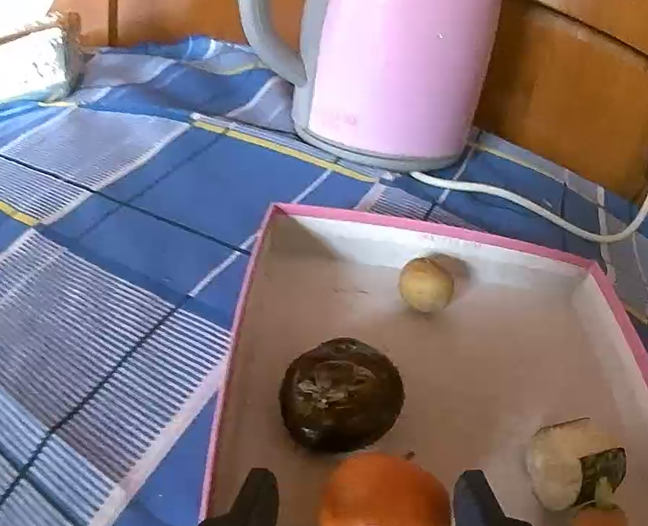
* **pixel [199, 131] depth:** 35 centimetres
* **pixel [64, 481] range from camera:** 13 centimetres
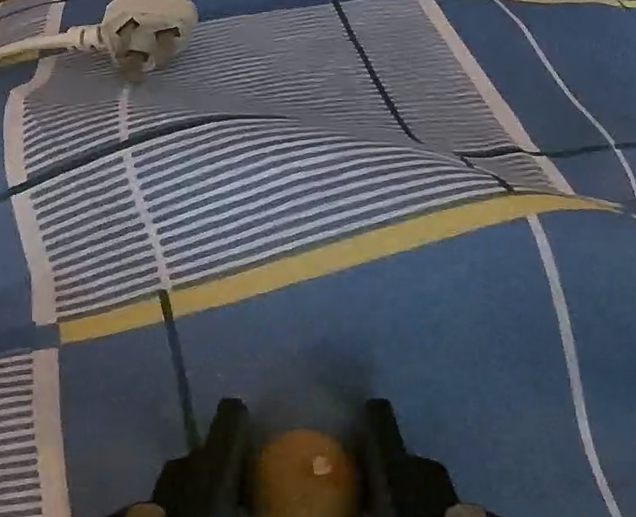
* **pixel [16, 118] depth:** 15 centimetres
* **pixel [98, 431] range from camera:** 12 centimetres
